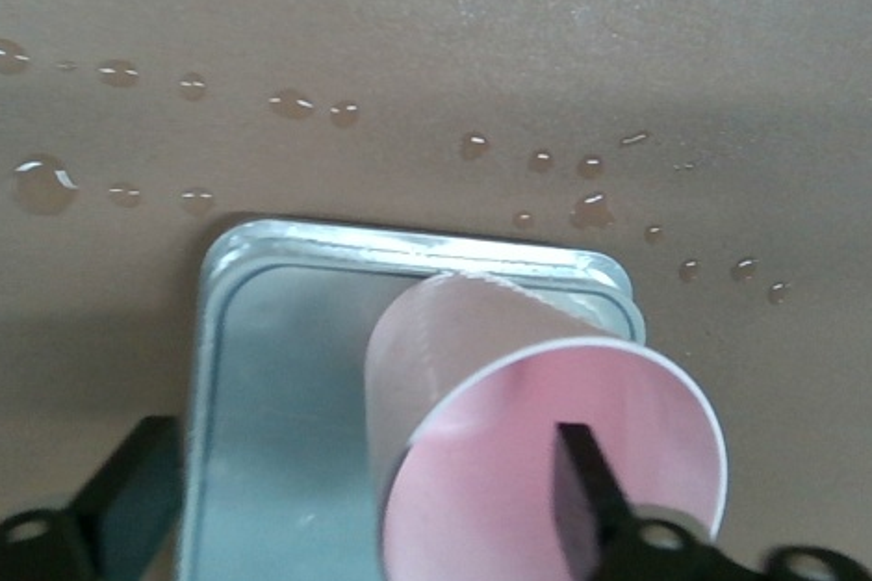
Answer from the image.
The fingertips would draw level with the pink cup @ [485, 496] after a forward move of 0.035 m.
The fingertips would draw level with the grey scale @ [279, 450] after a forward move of 0.056 m.
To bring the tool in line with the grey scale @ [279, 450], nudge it left.
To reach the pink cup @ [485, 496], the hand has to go right.
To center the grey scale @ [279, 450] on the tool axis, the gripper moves 0.031 m left and 0.021 m down.
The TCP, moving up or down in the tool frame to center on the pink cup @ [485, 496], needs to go 0.025 m down.
